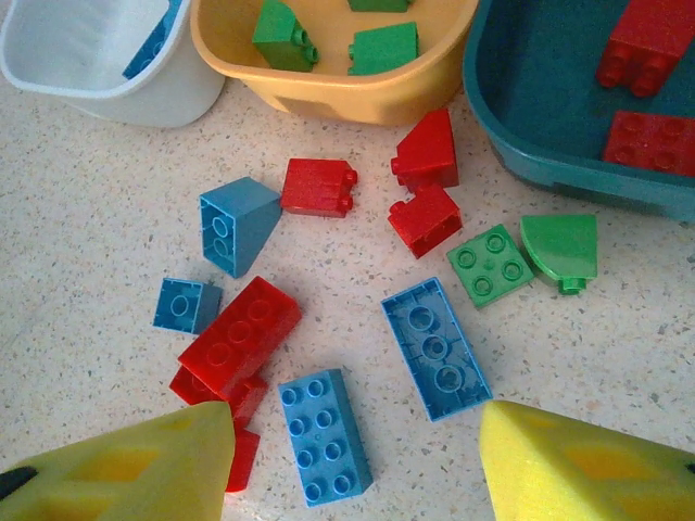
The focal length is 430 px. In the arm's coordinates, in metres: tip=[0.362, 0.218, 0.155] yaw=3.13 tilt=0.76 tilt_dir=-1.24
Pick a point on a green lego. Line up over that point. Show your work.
Green lego: at (491, 268)
Going straight down, the gripper lands at: (429, 394)
Error right in the image ≈ 0.033 m
Error up in the image ≈ 0.060 m
Image right, in the arm's axes = (cos(yaw), sin(yaw)) = (cos(3.13), sin(3.13)) = (-1.000, 0.012)
Image up, in the arm's axes = (-sin(yaw), cos(yaw)) = (-0.012, -1.000)
Move = error right × image right + error up × image up = 0.033 × (-1.000, 0.012) + 0.060 × (-0.012, -1.000) = (-0.034, -0.060) m
Target = tip + move = (0.362, 0.218) + (-0.034, -0.060) = (0.328, 0.158) m
Distance to move = √((-0.034)² + (-0.060)²) = 0.069 m
Already lined up (within 0.02 m)? 0.069 ≥ 0.02, so no
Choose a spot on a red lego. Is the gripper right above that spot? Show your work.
Red lego: at (317, 187)
Going straight down, the gripper lands at: (429, 394)
Error right in the image ≈ -0.060 m
Error up in the image ≈ 0.118 m
Image right, in the arm's axes = (cos(yaw), sin(yaw)) = (cos(3.13), sin(3.13)) = (-1.000, 0.012)
Image up, in the arm's axes = (-sin(yaw), cos(yaw)) = (-0.012, -1.000)
Move = error right × image right + error up × image up = -0.060 × (-1.000, 0.012) + 0.118 × (-0.012, -1.000) = (0.059, -0.119) m
Target = tip + move = (0.362, 0.218) + (0.059, -0.119) = (0.421, 0.099) m
Distance to move = √(0.059² + (-0.119)²) = 0.133 m
Lined up (within 0.02 m)? 0.133 ≥ 0.02, so no
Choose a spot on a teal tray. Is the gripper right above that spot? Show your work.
Teal tray: at (544, 111)
Going straight down, the gripper lands at: (429, 394)
Error right in the image ≈ 0.069 m
Error up in the image ≈ 0.150 m
Image right, in the arm's axes = (cos(yaw), sin(yaw)) = (cos(3.13), sin(3.13)) = (-1.000, 0.012)
Image up, in the arm's axes = (-sin(yaw), cos(yaw)) = (-0.012, -1.000)
Move = error right × image right + error up × image up = 0.069 × (-1.000, 0.012) + 0.150 × (-0.012, -1.000) = (-0.071, -0.149) m
Target = tip + move = (0.362, 0.218) + (-0.071, -0.149) = (0.291, 0.069) m
Distance to move = √((-0.071)² + (-0.149)²) = 0.165 m
Lined up (within 0.02 m)? 0.165 ≥ 0.02, so no
